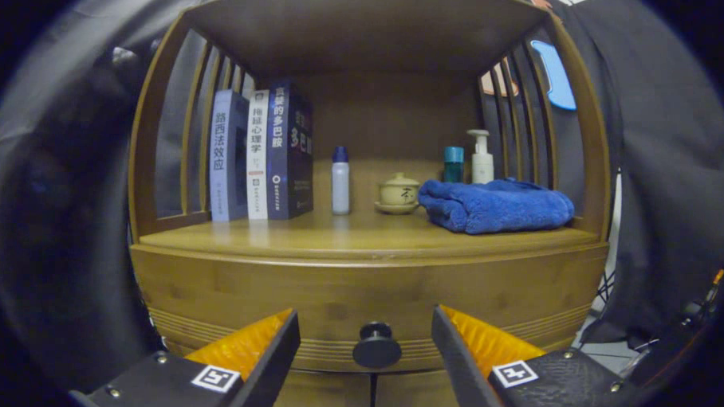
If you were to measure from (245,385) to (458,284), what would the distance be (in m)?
0.185

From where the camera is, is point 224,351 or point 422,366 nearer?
point 224,351

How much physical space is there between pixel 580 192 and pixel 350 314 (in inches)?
33.37

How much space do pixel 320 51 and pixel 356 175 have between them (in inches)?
12.87

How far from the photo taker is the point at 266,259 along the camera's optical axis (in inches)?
8.21

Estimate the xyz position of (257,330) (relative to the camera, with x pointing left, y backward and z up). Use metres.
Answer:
(0.054, -0.112, -0.074)

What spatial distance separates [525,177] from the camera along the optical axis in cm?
41.7

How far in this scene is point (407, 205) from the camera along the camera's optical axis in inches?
17.94

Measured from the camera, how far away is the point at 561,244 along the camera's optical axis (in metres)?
0.212

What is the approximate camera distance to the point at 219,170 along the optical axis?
1.247ft

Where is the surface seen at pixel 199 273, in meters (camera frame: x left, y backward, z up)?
(0.153, -0.203, -0.074)

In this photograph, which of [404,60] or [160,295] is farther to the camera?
[404,60]

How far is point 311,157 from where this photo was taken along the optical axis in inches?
22.12

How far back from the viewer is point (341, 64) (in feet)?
1.700

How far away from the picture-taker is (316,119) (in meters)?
0.568

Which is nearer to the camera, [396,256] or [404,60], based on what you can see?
[396,256]

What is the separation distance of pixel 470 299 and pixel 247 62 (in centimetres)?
63.0

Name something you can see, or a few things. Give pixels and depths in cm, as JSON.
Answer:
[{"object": "round dark knob", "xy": [376, 347], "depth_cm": 16.1}, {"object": "lidded ceramic jar", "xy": [399, 193], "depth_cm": 45.1}, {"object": "drawer", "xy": [369, 300], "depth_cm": 20.2}, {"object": "folded blue towel", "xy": [496, 205], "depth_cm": 26.1}, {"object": "pump bottle", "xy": [482, 156], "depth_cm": 48.4}, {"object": "small white bottle", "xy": [340, 179], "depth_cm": 46.9}]
